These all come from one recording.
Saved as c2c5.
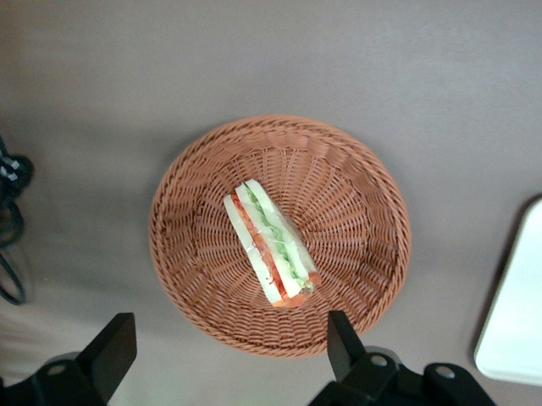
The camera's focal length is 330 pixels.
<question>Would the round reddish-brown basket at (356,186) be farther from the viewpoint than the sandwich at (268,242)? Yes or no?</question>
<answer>Yes.</answer>
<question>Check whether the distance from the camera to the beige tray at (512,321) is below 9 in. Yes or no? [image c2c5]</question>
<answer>No.</answer>
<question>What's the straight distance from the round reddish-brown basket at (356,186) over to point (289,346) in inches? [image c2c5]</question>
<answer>Approximately 8.5 in.</answer>
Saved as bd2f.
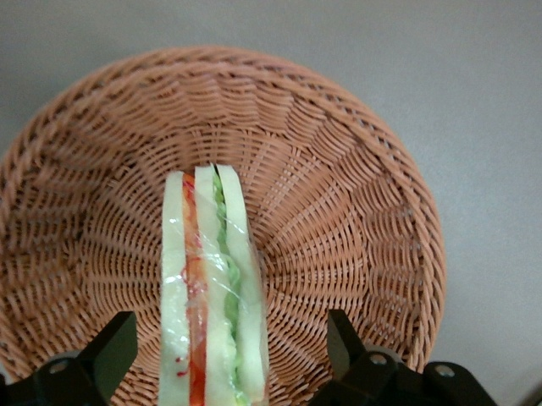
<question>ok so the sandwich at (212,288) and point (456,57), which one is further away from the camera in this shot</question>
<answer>Point (456,57).</answer>
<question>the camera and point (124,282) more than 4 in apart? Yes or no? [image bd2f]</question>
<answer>Yes.</answer>
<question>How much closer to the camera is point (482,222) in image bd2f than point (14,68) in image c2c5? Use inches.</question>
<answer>5.4 in.</answer>
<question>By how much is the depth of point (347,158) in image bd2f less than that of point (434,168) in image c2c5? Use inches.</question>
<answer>6.6 in.</answer>
